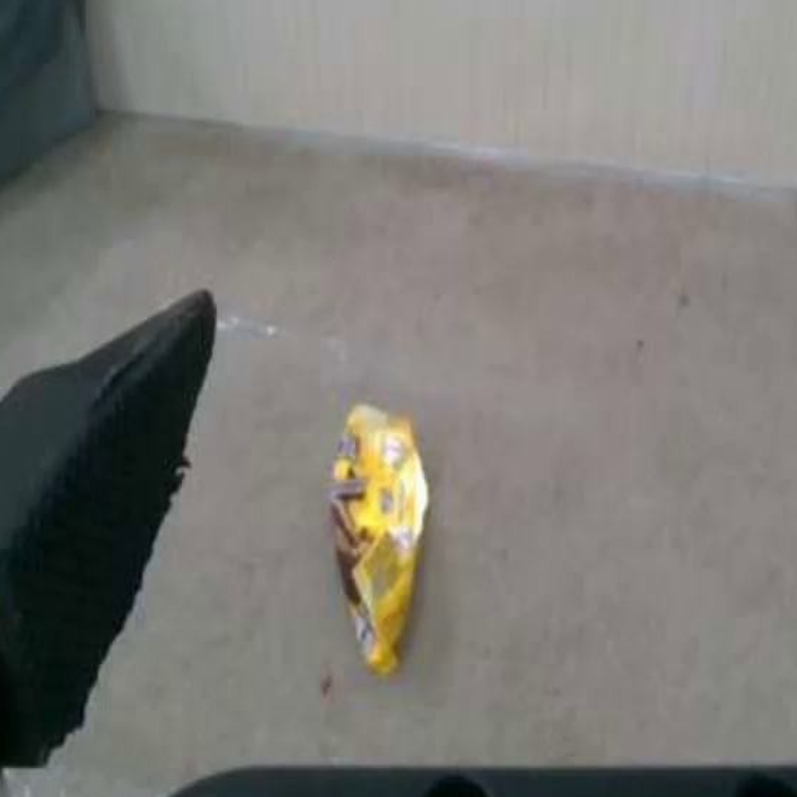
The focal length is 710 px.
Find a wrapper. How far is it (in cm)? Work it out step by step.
Pixel: (380, 530)
Opposite edges: (338, 539), (422, 539)
Apparent size = 422 - 338 = 84 px
True size ≈ 6.7 cm
Depth = focal length × true size / apparent size = 710 × 6.7 / 84 = 56.6 cm
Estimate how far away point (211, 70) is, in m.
1.188
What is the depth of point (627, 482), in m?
0.617
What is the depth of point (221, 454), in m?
0.643
